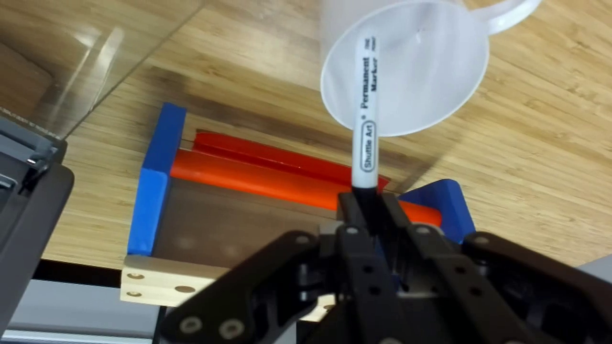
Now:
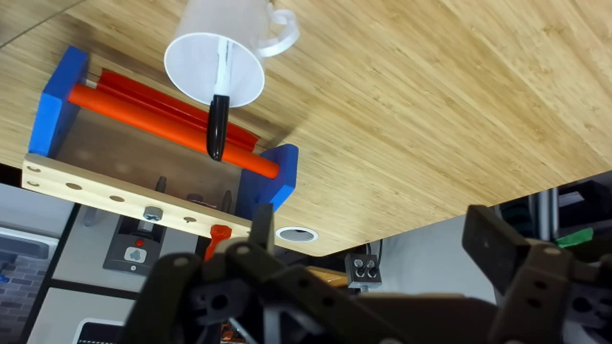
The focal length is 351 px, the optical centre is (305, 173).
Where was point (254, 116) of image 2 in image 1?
[385, 152]
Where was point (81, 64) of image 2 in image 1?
[179, 123]
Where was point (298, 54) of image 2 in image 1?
hidden
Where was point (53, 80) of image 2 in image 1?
[150, 150]
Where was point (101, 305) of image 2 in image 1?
out of view
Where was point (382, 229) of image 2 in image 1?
hidden
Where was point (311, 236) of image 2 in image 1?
hidden
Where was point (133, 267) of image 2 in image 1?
out of view
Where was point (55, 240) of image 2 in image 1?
[147, 340]
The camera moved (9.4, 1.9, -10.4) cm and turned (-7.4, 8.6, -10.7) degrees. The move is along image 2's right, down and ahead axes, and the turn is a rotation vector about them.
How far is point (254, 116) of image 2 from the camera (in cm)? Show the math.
In image 1: (385, 152)
Lens distortion: small
Corrected for the turn = (385, 152) rotated by (7.4, -8.6, 10.7) degrees = (339, 117)
Disparity in x = 339 - 254 = 85 px
Pixels from centre = 339 - 305 = 34 px
Depth = (focal length * move right - pixels from centre * move ahead) / disparity = (351 * 9.4 - 34 * (-10.4)) / 85 = (3299.4 - (-353.6)) / 85 = 3653 / 85 = 43.0 cm
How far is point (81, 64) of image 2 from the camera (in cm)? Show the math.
In image 1: (179, 123)
Lens distortion: small
Corrected for the turn = (179, 123) rotated by (7.4, -8.6, 10.7) degrees = (128, 40)
Disparity in x = 128 - 81 = 47 px
Pixels from centre = 128 - 305 = -177 px
Depth = (focal length * move right - pixels from centre * move ahead) / disparity = (351 * 9.4 - (-177) * (-10.4)) / 47 = (3299.4 - 1840.8) / 47 = 1458.6 / 47 = 31.0 cm
